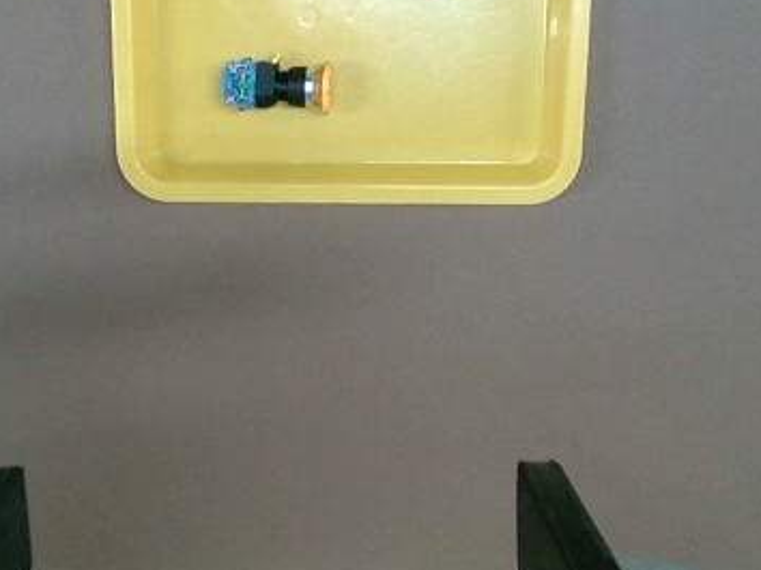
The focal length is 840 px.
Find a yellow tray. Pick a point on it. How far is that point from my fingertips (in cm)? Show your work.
Where the fingertips would meet: at (272, 478), depth ~ 16.4 cm
Yellow tray: at (345, 183), depth ~ 60.0 cm
Forward = object depth - fingertip depth = 60.0 - 16.4 = 43.6 cm
Right of the fingertips ~ 2.3 cm
Down from the fingertips ~ -5.4 cm
Distance = sqrt(forward**2 + right**2 + down**2) = sqrt(43.6**2 + 2.3**2 + (-5.4)**2) = 44.0 cm
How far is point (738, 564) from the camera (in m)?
0.672
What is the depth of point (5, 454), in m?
0.669
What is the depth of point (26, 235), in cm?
63.5
